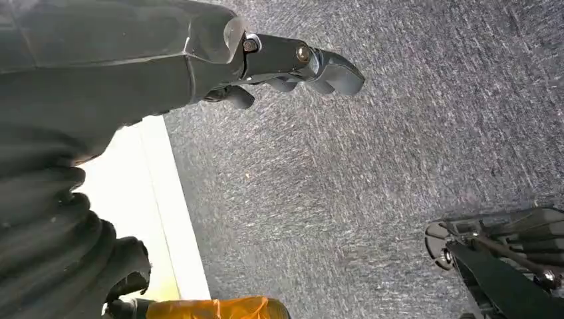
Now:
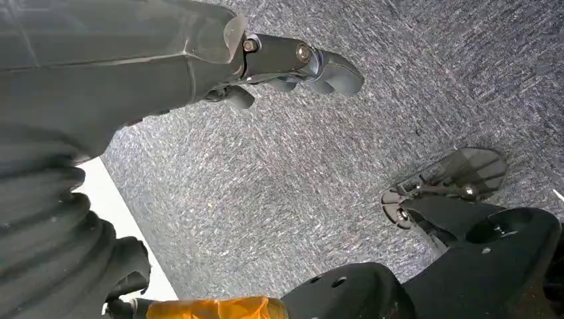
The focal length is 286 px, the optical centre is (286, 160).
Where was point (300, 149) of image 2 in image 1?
[353, 150]
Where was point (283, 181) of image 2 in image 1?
[326, 176]
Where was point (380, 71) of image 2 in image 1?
[472, 91]
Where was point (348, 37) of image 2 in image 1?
[445, 43]
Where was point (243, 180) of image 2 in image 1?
[285, 162]
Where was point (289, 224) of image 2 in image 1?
[320, 219]
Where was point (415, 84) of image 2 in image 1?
[510, 117]
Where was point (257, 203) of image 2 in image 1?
[294, 188]
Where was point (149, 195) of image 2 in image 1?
[193, 147]
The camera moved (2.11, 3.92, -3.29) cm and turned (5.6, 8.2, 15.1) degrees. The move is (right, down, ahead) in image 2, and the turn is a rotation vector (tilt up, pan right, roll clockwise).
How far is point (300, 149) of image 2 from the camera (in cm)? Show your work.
Match in image 1: (353, 150)
Lens distortion: small
Corrected for the turn = (353, 150) rotated by (-5.6, -8.2, -15.1) degrees = (310, 166)
Disparity in y = 166 - 149 = 17 px
Pixels from centre = 166 - 160 = 6 px
Depth = (focal length * move down - pixels from centre * move ahead) / disparity = (286 * 3.92 - 6 * (-3.29)) / 17 = (1121.12 - (-19.74)) / 17 = 1140.86 / 17 = 67.1 cm
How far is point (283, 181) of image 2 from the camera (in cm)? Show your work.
Match in image 1: (326, 176)
Lens distortion: small
Corrected for the turn = (326, 176) rotated by (-5.6, -8.2, -15.1) degrees = (292, 198)
Disparity in y = 198 - 181 = 17 px
Pixels from centre = 198 - 160 = 38 px
Depth = (focal length * move down - pixels from centre * move ahead) / disparity = (286 * 3.92 - 38 * (-3.29)) / 17 = (1121.12 - (-125.02)) / 17 = 1246.14 / 17 = 73.3 cm
